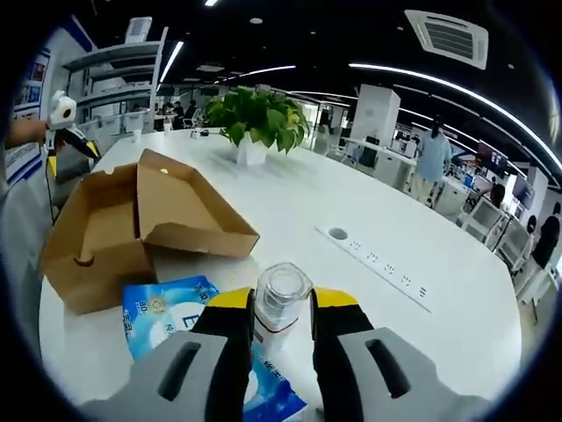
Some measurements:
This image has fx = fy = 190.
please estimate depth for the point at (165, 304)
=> 13.6 centimeters
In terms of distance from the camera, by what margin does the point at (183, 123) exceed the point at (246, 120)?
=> 397.8 centimeters
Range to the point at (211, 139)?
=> 105.5 centimeters
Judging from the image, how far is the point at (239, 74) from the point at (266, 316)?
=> 713.0 centimeters
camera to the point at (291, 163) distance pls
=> 76.7 centimeters
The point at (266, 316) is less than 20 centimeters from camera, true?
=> yes
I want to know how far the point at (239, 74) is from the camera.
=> 518.2 centimeters
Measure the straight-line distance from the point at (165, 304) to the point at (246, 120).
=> 55.0 centimeters
